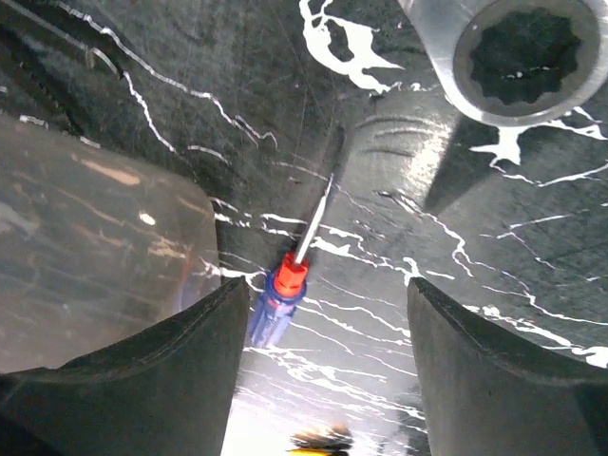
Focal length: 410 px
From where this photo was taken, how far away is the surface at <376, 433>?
I'd say 424 mm.

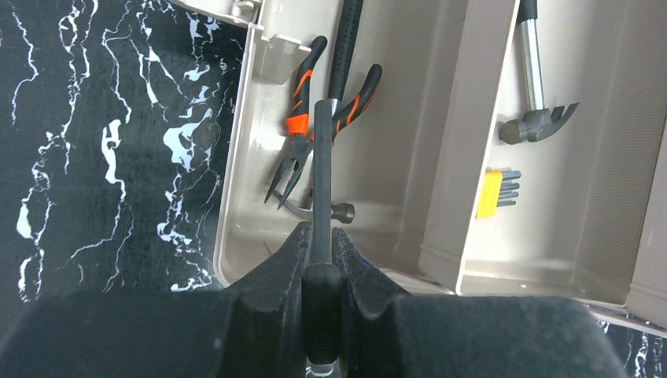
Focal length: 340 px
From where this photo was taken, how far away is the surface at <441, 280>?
I'd say 219 mm.

